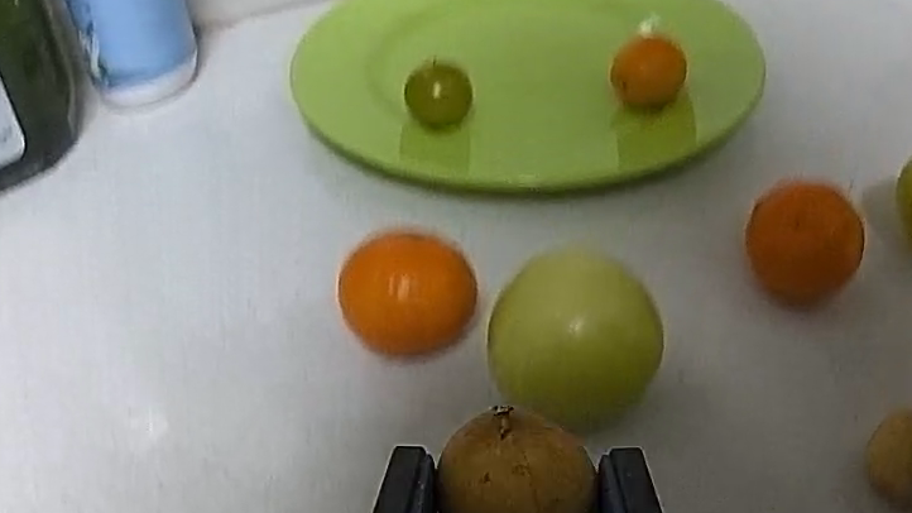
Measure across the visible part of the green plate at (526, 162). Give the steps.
Actual span ≈ 21.7 cm
Edge pixels: (288, 72), (766, 72)
Apparent span = 766 - 288 = 478 px
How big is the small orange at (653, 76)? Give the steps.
Actual span ≈ 3.3 cm
Edge pixels: (621, 45), (676, 99)
Apparent span = √((676 - 621)² + (99 - 45)²) = 77 px
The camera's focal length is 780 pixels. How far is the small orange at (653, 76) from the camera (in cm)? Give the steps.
Distance from the camera = focal length × actual span / apparent span = 780 × 3.3 / 77 = 33.4 cm
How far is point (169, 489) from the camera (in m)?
0.209
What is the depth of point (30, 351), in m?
0.246
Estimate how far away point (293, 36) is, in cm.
40.8
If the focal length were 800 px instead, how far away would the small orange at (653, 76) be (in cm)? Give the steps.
Distance from the camera = focal length × actual span / apparent span = 800 × 3.3 / 77 = 34.3 cm
